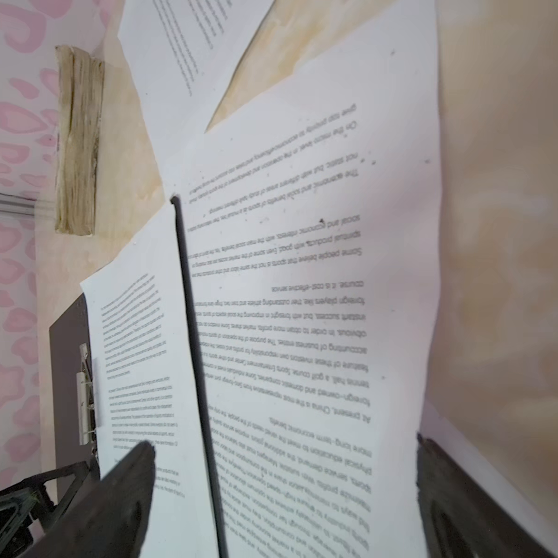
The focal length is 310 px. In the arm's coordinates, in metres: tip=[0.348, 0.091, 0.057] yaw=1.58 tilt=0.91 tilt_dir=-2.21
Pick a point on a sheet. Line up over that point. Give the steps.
Sheet: pixel (308, 184)
Spot straight below the gripper: (362, 414)
Error right in the image ≈ -0.028 m
Error up in the image ≈ 0.095 m
Image right, in the arm's axes = (cos(yaw), sin(yaw)) = (cos(1.58), sin(1.58)) = (-0.009, 1.000)
Image up, in the arm's axes = (-sin(yaw), cos(yaw)) = (-1.000, -0.009)
Move = error right × image right + error up × image up = -0.028 × (-0.009, 1.000) + 0.095 × (-1.000, -0.009) = (-0.095, -0.029) m
Goal = tip + move = (0.348, 0.091) + (-0.095, -0.029) = (0.253, 0.062) m
Distance to move = √((-0.095)² + (-0.029)²) = 0.099 m
Lined up to begin with (within 0.02 m)? 0.099 ≥ 0.02, so no
